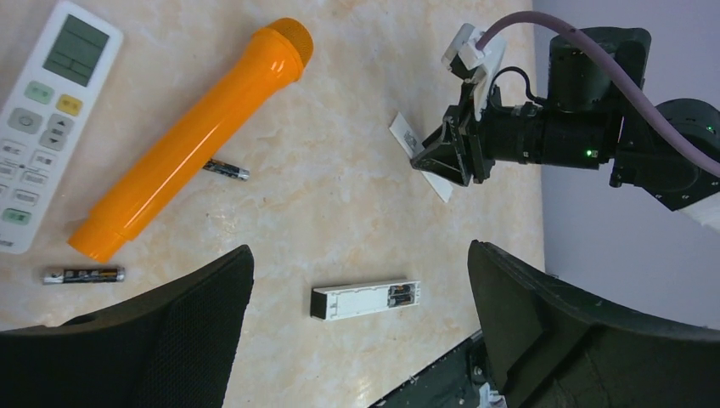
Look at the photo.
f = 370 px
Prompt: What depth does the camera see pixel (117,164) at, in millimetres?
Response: 250

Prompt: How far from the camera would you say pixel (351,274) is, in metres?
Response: 0.403

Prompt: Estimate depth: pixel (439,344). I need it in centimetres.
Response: 51.9

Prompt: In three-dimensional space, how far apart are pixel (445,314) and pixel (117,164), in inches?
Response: 17.4

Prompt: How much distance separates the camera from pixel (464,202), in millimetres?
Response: 566

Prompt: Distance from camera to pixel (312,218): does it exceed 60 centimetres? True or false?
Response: False

